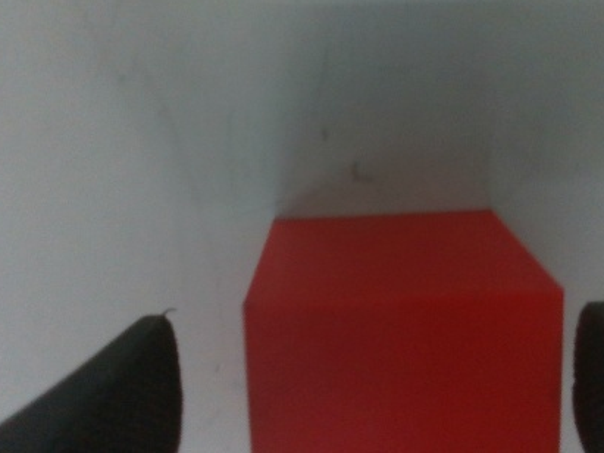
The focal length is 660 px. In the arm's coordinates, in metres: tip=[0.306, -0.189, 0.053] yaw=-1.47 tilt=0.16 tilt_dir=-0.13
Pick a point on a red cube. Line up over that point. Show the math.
Red cube: pixel (403, 328)
Going straight down, the gripper lands at: (383, 351)
Error right in the image ~ 0.003 m
Error up in the image ~ 0.009 m
Image right, in the arm's axes = (cos(yaw), sin(yaw)) = (cos(-1.47), sin(-1.47)) = (0.101, -0.995)
Image up, in the arm's axes = (-sin(yaw), cos(yaw)) = (0.995, 0.101)
Move = error right * image right + error up * image up = 0.003 * (0.101, -0.995) + 0.009 * (0.995, 0.101) = (0.009, -0.002) m
Target = tip + move = (0.306, -0.189) + (0.009, -0.002) = (0.315, -0.191) m
Length of the move = sqrt(0.009**2 + (-0.002)**2) = 0.009 m
Lined up before moving (within 0.02 m)? 0.009 < 0.02, so yes
